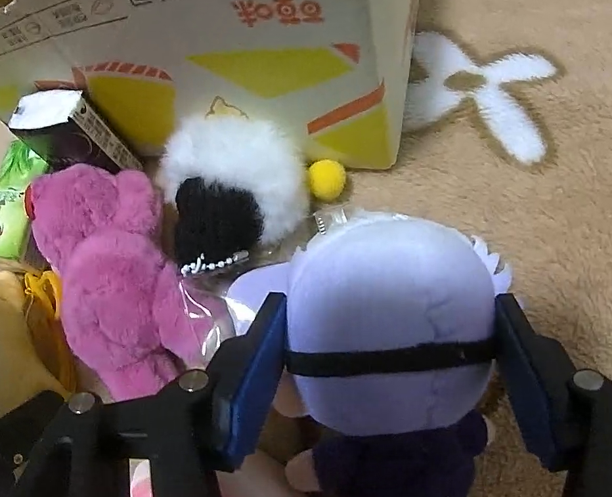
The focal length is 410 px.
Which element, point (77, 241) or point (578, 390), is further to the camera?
point (77, 241)

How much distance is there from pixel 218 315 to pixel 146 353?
33 mm

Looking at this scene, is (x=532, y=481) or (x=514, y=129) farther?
(x=514, y=129)

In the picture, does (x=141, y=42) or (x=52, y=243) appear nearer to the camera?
(x=141, y=42)

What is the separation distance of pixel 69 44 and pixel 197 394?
0.408 ft

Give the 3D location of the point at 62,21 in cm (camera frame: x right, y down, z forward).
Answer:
(-8.8, -7.0, 10.4)

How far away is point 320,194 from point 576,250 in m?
0.10

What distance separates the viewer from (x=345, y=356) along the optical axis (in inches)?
3.72

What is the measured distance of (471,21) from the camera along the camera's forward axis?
0.18m

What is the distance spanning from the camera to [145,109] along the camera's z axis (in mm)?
151

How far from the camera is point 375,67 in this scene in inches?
4.20

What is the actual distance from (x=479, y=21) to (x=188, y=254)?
18.3 cm

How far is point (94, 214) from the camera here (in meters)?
0.15

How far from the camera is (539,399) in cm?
6.6

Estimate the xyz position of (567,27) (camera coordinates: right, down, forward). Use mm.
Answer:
(137, -119, 161)

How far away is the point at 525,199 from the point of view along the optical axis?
0.14 metres

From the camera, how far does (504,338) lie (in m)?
0.09

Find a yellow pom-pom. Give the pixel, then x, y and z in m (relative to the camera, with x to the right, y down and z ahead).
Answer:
(327,179), at (0.008, -0.026, 0.154)

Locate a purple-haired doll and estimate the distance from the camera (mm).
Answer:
(387,281), 93 mm
